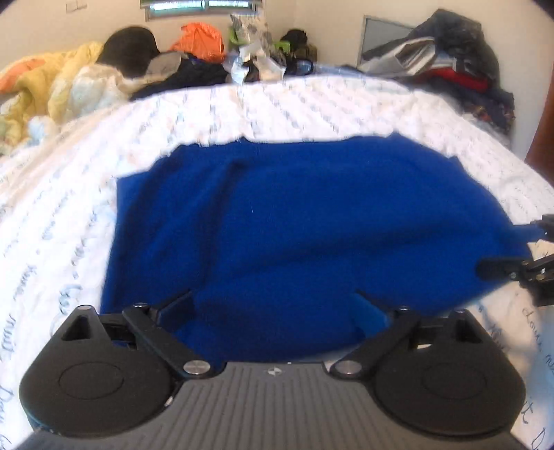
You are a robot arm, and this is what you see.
the small dark blue garment at (298,222) depth (from camera): 20.6cm
the point at (421,124)–the orange bag at (197,38) distance: 129.2cm
camera range to the white bedsheet at (62,215): 21.8cm
closer: the point at (169,290) or the point at (241,242): The point at (169,290)
range to the point at (421,124): 46.0cm
dist the white bedsheet at (62,215) to the small dark blue garment at (298,222): 25.6cm
the point at (265,317) vs the orange bag at (197,38) nearer: The point at (265,317)
measured depth of the point at (213,50): 112.7cm
